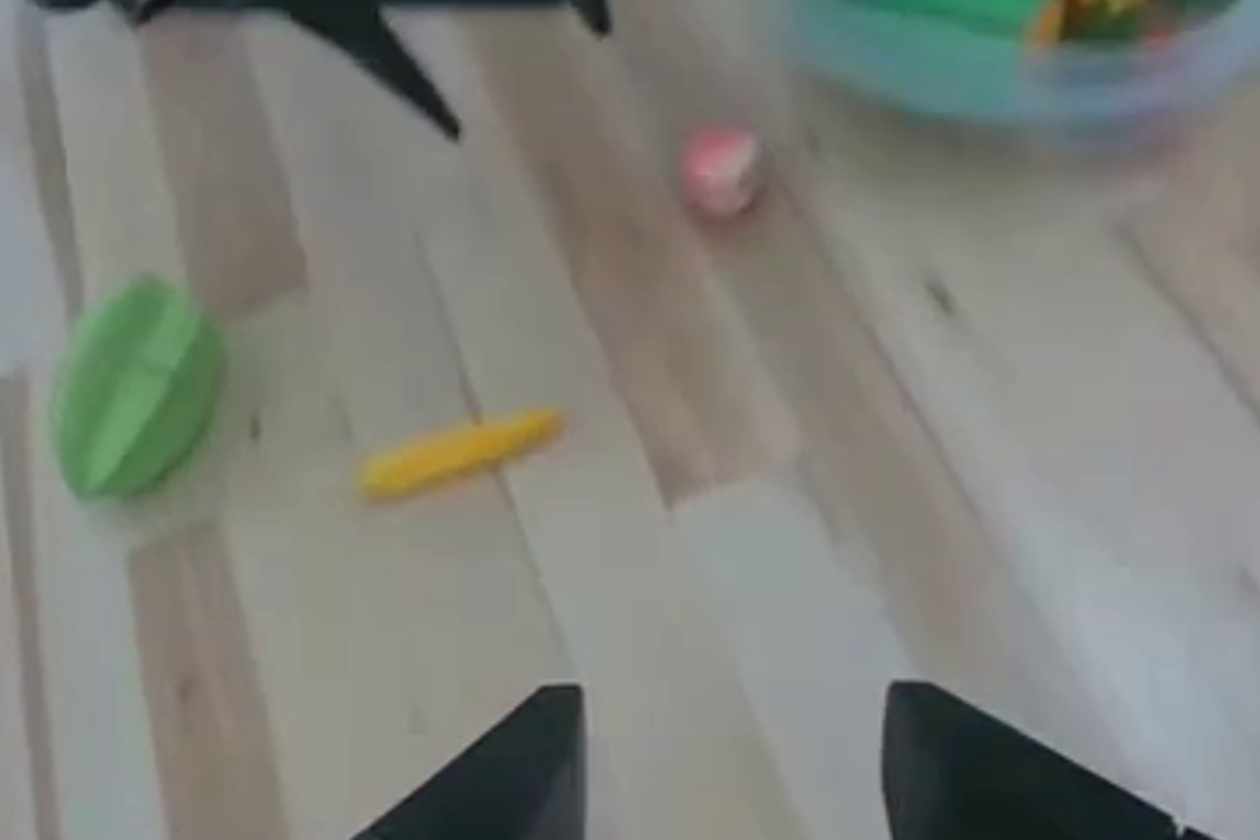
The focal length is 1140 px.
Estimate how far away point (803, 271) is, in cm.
36.5
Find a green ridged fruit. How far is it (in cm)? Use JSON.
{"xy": [141, 372], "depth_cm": 37.7}
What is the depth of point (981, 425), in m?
0.328
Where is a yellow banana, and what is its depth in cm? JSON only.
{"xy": [460, 453], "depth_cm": 36.2}
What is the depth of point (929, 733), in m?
0.093
